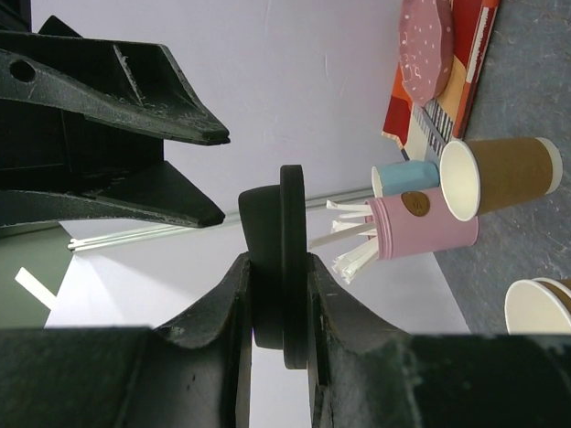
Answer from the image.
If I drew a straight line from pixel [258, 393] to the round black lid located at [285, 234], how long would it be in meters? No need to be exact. 0.65
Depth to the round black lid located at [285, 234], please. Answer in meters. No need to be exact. 0.12
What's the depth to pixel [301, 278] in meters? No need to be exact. 0.12
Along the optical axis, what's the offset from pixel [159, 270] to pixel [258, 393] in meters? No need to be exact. -0.23
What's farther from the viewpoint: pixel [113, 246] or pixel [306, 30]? pixel [113, 246]
